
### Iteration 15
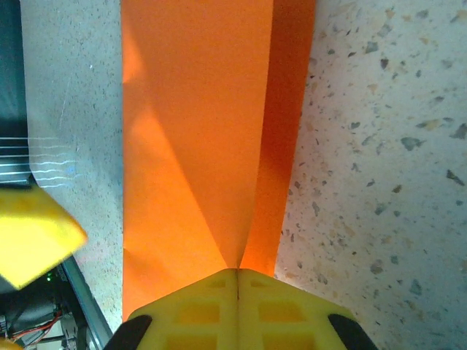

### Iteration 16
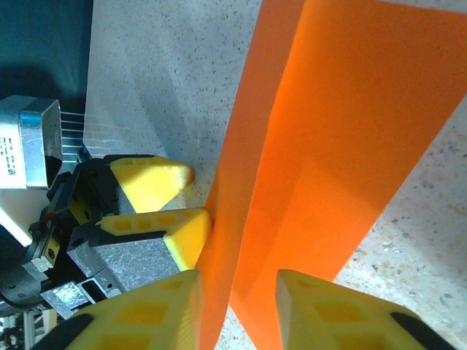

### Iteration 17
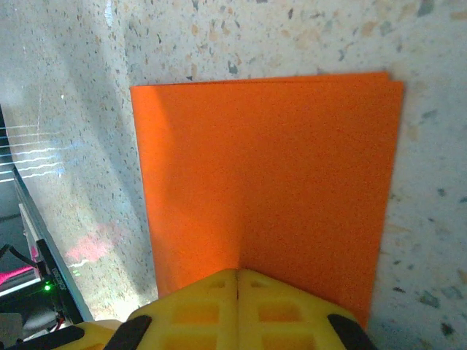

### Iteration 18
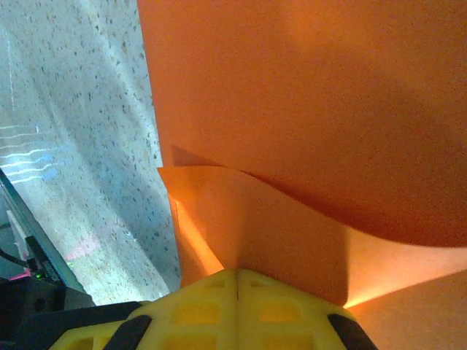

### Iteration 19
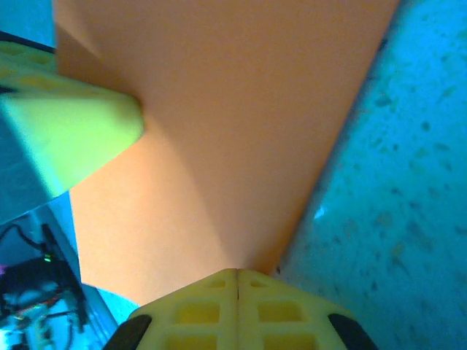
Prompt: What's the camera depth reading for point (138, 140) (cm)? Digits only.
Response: 11

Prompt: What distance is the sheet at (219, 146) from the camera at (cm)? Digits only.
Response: 9

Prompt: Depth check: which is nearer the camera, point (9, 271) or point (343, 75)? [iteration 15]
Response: point (343, 75)

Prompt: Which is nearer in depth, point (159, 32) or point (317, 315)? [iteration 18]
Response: point (317, 315)

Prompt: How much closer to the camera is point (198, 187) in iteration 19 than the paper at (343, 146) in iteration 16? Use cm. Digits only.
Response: 3

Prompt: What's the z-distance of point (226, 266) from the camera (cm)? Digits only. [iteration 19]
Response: 10

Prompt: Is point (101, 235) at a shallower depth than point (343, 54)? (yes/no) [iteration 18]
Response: No

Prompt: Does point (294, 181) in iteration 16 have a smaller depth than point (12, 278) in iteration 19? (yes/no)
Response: Yes

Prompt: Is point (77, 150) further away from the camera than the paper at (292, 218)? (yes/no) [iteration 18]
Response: Yes

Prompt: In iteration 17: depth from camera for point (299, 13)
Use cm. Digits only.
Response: 6

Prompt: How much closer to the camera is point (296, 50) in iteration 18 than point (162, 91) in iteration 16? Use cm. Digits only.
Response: 22

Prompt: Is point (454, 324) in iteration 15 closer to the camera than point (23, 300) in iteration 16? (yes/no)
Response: Yes

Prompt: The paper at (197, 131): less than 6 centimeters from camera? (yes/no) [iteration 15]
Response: No

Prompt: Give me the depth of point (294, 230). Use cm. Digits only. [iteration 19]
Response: 9

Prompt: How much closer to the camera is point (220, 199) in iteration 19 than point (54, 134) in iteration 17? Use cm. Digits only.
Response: 15

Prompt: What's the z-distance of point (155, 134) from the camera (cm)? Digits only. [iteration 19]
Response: 10

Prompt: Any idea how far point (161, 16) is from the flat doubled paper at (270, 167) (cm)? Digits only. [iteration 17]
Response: 7

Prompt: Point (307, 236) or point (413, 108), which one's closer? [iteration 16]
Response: point (413, 108)

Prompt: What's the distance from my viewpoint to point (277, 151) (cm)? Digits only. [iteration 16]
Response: 16

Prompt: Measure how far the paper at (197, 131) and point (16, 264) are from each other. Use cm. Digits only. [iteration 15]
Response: 12

